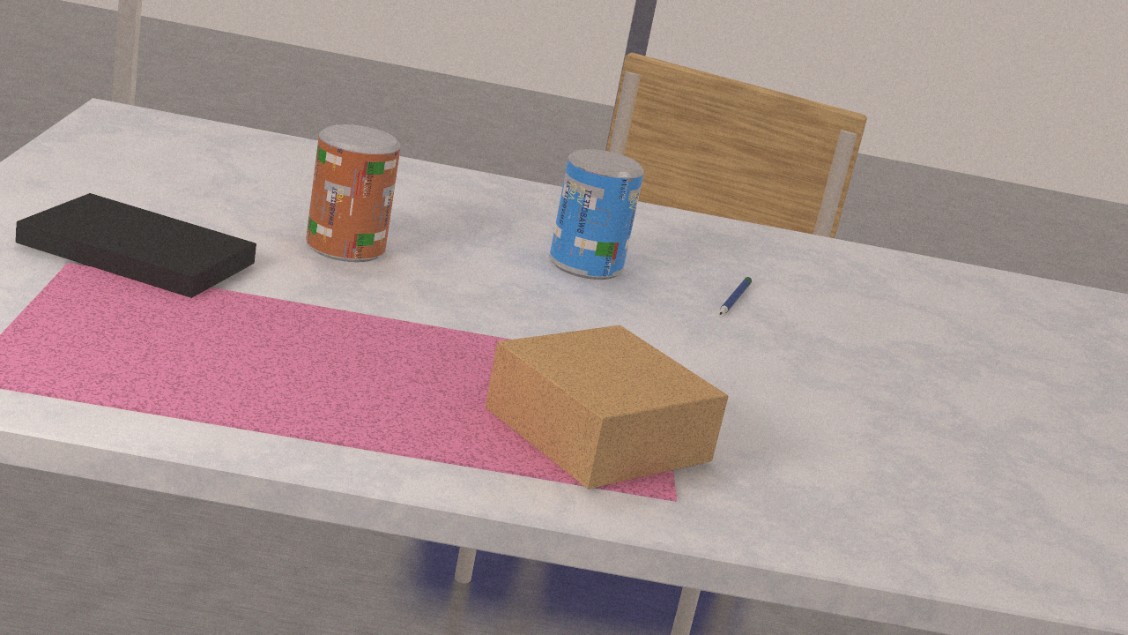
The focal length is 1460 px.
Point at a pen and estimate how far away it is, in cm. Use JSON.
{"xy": [735, 295], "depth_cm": 141.4}
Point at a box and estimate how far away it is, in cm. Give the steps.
Position in the image: (604, 404)
Edge pixels: (502, 340), (694, 465)
Apparent size = sqrt((694 - 502)**2 + (465 - 340)**2) = 229 px
Real size ~ 16.8 cm
Depth = focal length * real size / apparent size = 1460 * 16.8 / 229 = 107.1 cm
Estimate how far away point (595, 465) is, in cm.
100.7
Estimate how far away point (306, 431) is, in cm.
101.5
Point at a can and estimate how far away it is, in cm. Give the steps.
Position in the image: (596, 213)
Edge pixels: (583, 276), (608, 152)
Apparent size = sqrt((608 - 583)**2 + (276 - 152)**2) = 126 px
Real size ~ 12.2 cm
Depth = focal length * real size / apparent size = 1460 * 12.2 / 126 = 141.4 cm
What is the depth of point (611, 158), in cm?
140.3
